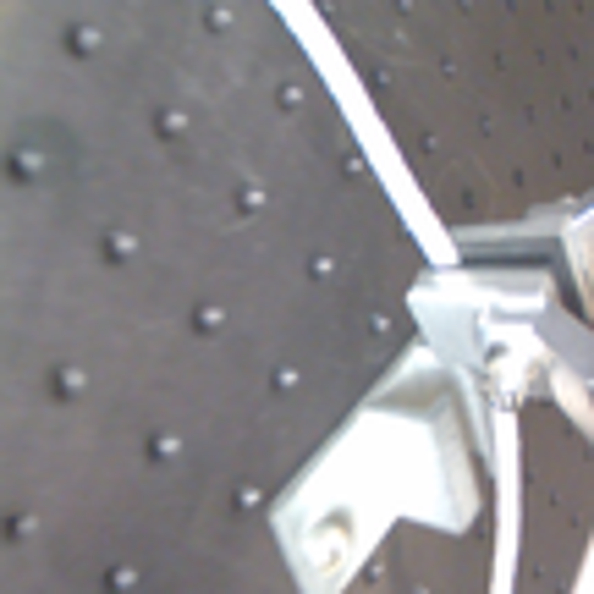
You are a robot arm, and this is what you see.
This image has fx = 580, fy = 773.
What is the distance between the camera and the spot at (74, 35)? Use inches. 4.6 in
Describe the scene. A dark grey surface covered with a regular grid of small round spots fills most of the view. On the right, a pale angled bracket and a light grey clamp-like part sit on it, with white cables running above and below. The image is blurry and some of the pale parts are overexposed.
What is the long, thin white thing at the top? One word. Cable
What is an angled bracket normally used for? It is normally used to hold or fasten parts in place.
